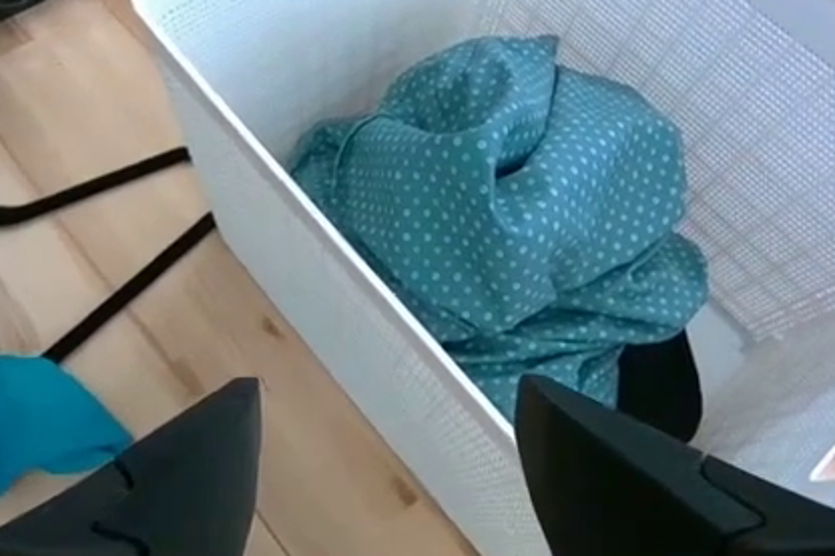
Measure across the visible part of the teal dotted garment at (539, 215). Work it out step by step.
True size ~ 20.9 cm
Endpoints: (409, 70), (653, 342)
Size in pixels = sqrt((653 - 409)**2 + (342 - 70)**2) = 365 px
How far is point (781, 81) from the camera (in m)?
0.368
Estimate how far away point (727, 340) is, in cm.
47.7
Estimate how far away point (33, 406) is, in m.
0.418
